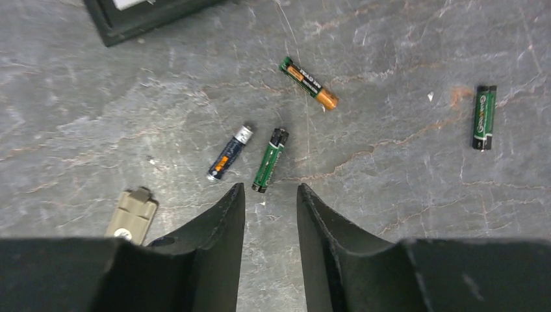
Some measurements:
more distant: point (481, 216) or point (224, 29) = point (481, 216)
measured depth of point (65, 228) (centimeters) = 18.9
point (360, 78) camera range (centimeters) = 18.2
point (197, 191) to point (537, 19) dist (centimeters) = 25.1
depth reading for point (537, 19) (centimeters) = 18.3
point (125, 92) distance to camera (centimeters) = 17.6
